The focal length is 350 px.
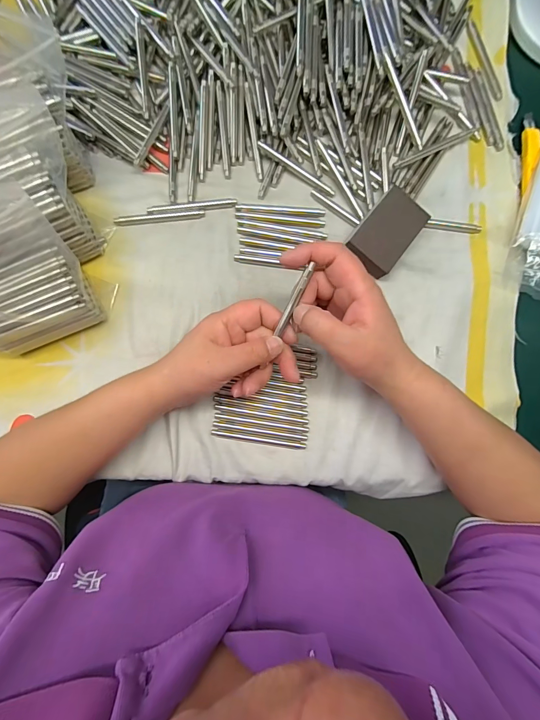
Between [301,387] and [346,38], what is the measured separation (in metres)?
0.356

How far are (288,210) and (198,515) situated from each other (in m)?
0.316

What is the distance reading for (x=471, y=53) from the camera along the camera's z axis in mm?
420

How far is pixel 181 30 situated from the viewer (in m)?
0.378

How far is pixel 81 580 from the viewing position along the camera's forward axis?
20.7 cm

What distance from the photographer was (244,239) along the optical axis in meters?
0.372

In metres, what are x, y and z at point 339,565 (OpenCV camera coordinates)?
(0.051, 0.155, 0.246)

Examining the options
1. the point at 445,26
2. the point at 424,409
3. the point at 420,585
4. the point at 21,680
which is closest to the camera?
the point at 21,680

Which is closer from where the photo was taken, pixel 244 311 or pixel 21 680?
pixel 21 680

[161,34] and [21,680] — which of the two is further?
[161,34]

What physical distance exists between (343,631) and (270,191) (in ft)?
1.295

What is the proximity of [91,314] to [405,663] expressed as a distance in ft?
1.171

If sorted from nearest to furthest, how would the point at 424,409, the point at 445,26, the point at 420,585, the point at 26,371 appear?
the point at 420,585, the point at 424,409, the point at 26,371, the point at 445,26

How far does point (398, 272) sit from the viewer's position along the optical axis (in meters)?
0.371

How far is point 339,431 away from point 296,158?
286mm

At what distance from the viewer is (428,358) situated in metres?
0.355

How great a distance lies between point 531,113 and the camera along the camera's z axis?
0.407 meters

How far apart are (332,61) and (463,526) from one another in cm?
47.7

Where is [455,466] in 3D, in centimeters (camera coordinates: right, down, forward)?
(15.8, 9.3, 29.3)

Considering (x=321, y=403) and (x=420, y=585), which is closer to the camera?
(x=420, y=585)

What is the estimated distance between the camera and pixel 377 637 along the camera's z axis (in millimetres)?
203

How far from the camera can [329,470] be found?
33.7 centimetres

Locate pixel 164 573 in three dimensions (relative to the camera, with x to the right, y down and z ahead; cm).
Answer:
(-7.4, 15.0, 22.5)
